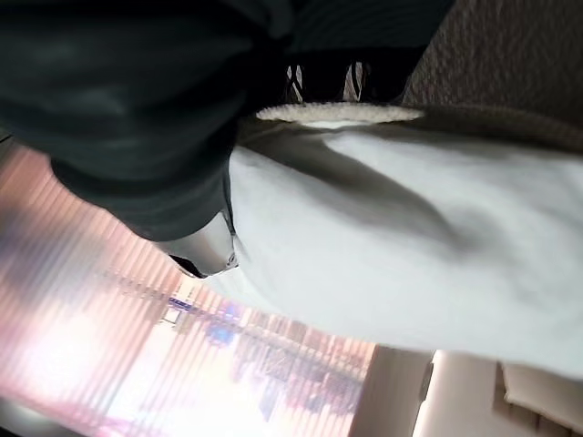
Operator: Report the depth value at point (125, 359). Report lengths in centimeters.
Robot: ~128.4 cm
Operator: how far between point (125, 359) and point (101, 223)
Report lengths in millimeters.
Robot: ~654 mm
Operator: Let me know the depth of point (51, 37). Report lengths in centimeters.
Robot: ~8.6 cm
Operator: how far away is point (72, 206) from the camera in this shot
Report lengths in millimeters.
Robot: ~1442 mm
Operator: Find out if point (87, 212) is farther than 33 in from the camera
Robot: Yes
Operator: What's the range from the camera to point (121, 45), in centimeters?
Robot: ~9.4 cm
